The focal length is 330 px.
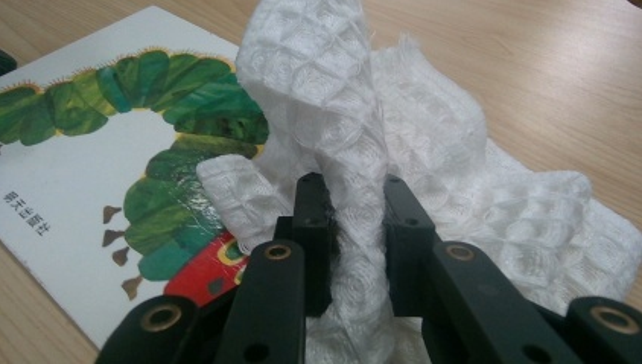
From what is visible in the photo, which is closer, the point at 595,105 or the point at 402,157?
the point at 402,157

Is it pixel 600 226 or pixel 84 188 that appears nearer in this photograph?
pixel 600 226

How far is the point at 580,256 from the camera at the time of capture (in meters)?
0.09

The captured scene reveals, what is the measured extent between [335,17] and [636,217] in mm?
142

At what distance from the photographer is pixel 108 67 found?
16.4cm

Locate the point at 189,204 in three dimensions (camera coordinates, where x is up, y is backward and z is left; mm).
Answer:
(-8, -119, 47)

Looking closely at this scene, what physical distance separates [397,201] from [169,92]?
124 millimetres

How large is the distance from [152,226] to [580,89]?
22.1 cm

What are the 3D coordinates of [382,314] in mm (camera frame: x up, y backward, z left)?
(-30, -75, -14)

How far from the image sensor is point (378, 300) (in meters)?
0.07

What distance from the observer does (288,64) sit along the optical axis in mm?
87

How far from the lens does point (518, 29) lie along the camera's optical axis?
216 mm

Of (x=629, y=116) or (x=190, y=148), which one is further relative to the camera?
(x=629, y=116)

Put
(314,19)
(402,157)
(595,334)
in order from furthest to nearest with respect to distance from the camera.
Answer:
(402,157)
(314,19)
(595,334)

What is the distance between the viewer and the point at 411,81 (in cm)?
14.8

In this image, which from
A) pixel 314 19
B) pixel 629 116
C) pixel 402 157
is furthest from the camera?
pixel 629 116

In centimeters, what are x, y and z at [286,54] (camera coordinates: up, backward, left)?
(3.4, -8.7, 0.9)

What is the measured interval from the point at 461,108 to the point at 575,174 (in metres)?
0.05

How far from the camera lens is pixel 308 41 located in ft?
0.29

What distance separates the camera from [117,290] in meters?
0.10

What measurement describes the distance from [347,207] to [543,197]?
2.60 inches

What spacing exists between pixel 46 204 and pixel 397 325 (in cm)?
12.7

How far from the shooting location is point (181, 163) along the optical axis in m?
0.13
